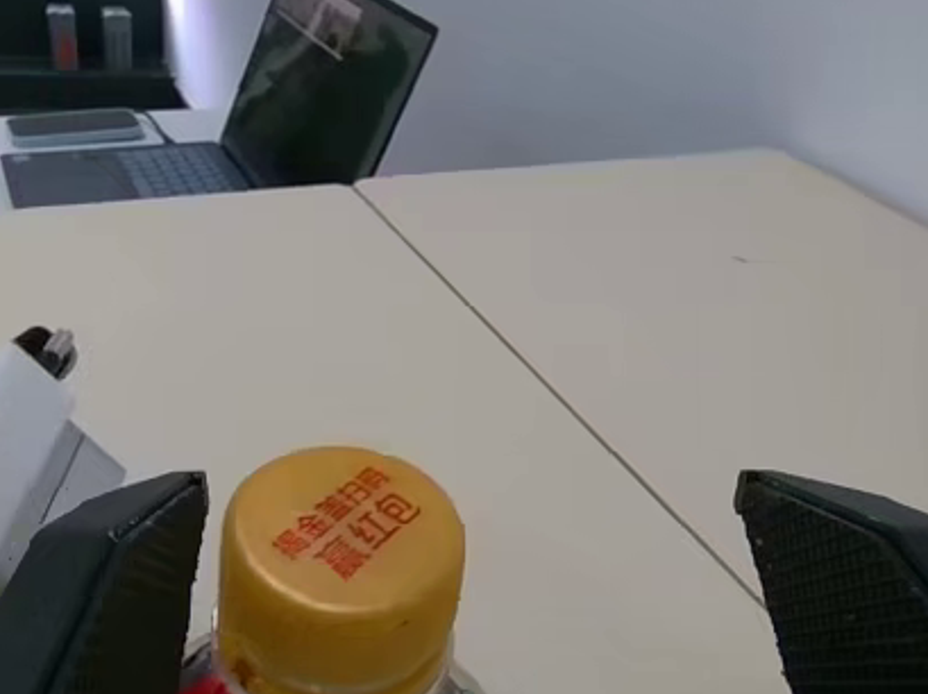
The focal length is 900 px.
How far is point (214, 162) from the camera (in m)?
0.989
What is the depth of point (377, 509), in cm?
11.1
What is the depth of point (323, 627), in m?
0.099
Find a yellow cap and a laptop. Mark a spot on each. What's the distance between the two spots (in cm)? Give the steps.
Yellow cap: at (339, 538), depth ≈ 10.6 cm
Laptop: at (339, 53), depth ≈ 88.5 cm
Offset across the image ≈ 38.1 cm
Depth offset = 88.5 - 10.6 = 77.9 cm
Total distance = √(offset across the image² + depth offset²) = √(38.1² + 77.9²) = 86.7 cm
